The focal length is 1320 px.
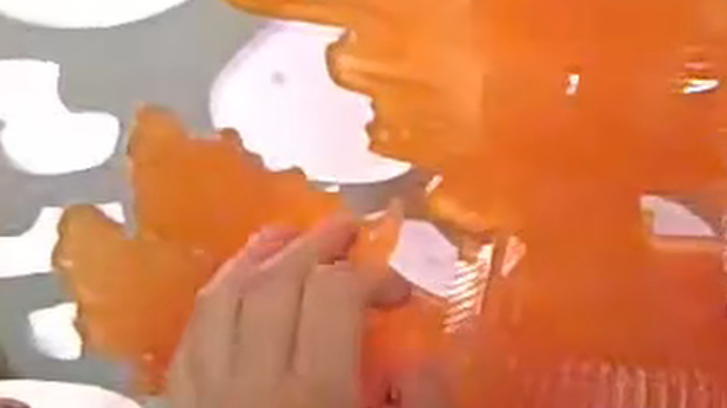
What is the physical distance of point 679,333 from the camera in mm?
547

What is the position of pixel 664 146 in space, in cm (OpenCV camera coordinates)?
(10.8, -2.1, 46.7)

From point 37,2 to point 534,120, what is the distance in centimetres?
29.7

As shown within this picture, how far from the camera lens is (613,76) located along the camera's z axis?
0.45 metres

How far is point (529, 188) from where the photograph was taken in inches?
18.81

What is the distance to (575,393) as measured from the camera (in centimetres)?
56.1

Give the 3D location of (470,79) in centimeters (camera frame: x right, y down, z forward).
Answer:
(3.7, -4.2, 44.7)

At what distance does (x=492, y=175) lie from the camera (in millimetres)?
474

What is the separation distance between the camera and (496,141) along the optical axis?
1.515ft

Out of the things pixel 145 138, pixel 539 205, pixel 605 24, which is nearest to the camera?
pixel 605 24

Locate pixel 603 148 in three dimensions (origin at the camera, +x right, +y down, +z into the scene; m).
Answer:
(0.085, -0.020, 0.464)

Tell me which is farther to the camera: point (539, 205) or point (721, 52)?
point (539, 205)

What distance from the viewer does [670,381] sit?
55.2 cm

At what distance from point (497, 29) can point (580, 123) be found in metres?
0.05

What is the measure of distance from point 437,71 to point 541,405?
196 millimetres

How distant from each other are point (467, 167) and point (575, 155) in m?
0.04

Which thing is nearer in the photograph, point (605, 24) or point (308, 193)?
point (605, 24)

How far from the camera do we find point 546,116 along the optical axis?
0.46 m

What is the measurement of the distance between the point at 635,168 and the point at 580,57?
53mm

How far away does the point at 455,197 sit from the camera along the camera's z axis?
1.599ft

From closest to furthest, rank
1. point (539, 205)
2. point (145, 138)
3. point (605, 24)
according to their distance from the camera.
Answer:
point (605, 24), point (539, 205), point (145, 138)

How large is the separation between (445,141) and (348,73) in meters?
0.04
